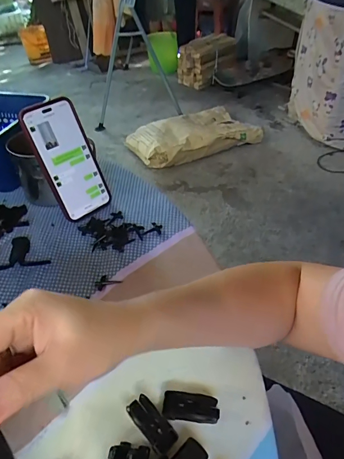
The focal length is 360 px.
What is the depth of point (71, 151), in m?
0.492
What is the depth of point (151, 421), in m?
0.296
